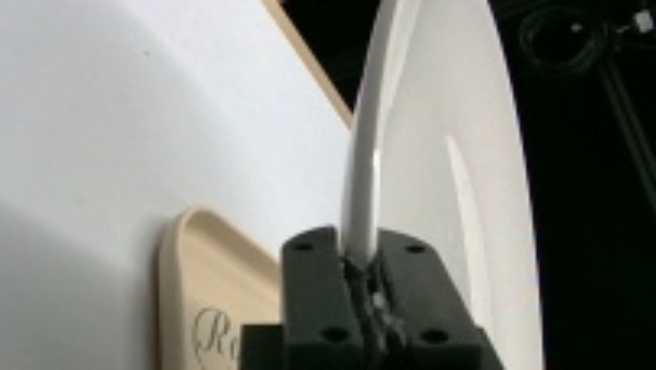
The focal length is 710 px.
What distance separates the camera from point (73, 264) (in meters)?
0.221

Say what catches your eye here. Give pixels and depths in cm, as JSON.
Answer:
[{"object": "plate", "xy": [453, 160], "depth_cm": 24.1}]

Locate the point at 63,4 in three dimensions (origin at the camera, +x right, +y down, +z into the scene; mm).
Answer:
(-98, -66, 262)

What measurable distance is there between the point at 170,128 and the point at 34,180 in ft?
0.348

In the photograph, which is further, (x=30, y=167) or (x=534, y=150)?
(x=534, y=150)

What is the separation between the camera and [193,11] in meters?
0.383

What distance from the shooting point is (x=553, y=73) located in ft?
3.378

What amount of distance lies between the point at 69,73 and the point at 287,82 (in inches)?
10.66

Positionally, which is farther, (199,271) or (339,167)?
(339,167)

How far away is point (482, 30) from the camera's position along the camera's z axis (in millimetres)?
239

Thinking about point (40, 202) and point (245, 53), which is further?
point (245, 53)

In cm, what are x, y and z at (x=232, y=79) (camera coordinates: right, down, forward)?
(-5.6, -6.0, 41.1)

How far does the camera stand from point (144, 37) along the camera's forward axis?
0.318 m

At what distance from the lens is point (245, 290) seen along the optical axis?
33.3 centimetres

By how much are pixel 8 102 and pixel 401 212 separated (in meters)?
0.125

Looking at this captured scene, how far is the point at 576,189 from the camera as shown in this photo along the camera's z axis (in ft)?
3.476

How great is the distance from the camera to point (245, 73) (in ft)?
1.423

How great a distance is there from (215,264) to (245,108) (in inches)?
5.17
